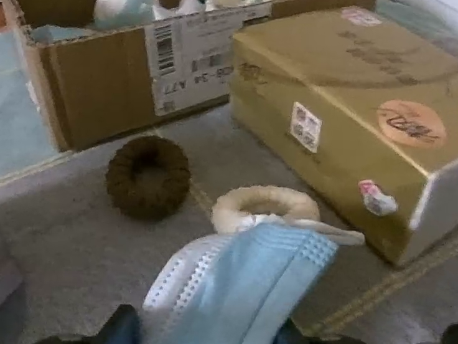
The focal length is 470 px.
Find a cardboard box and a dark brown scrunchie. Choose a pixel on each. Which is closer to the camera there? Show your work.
Cardboard box: at (405, 140), depth ≈ 16.5 cm
Dark brown scrunchie: at (145, 199), depth ≈ 21.3 cm
Compare the depths: 16.5 < 21.3
Closer: cardboard box
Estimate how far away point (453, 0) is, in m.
0.37
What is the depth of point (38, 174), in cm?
24.5
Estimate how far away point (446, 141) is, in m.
0.17
